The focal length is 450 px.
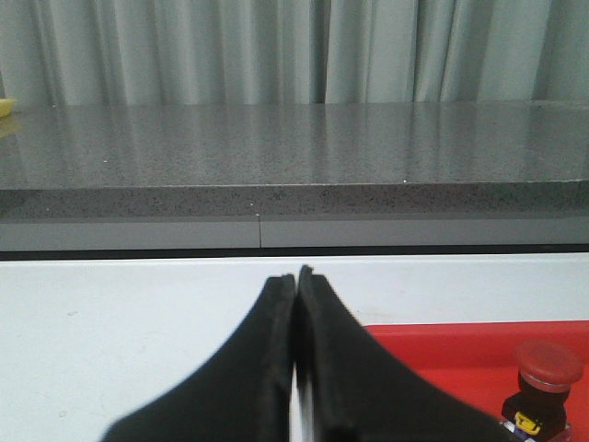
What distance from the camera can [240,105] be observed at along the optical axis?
3.725ft

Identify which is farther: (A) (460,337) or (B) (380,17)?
(B) (380,17)

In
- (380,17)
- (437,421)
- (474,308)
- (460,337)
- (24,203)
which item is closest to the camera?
(437,421)

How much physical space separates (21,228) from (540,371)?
574mm

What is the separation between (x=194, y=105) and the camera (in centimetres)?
112.3

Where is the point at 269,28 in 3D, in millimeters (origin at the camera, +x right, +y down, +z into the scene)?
(-63, -418, 1099)

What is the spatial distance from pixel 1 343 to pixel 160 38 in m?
0.87

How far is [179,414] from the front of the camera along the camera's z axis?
6.3cm

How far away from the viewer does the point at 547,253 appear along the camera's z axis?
567 millimetres

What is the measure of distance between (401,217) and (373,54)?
2.140ft

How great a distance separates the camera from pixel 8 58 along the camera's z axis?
1.08 meters

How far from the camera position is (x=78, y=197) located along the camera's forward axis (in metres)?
0.54

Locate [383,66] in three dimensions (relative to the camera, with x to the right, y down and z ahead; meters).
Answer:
(0.212, -0.323, 1.093)

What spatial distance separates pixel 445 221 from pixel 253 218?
0.24m

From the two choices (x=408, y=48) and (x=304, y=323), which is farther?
(x=408, y=48)

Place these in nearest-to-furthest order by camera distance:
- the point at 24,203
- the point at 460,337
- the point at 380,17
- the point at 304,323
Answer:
the point at 304,323 < the point at 460,337 < the point at 24,203 < the point at 380,17

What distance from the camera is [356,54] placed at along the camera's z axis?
110.9 centimetres

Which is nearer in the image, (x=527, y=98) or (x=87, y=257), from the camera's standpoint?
(x=87, y=257)

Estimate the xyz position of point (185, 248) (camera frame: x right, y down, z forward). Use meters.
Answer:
(-0.141, 0.061, 0.582)

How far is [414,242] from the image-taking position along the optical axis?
57.7 centimetres

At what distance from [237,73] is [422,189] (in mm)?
728

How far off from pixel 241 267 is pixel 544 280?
0.35m

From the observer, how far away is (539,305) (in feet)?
1.53
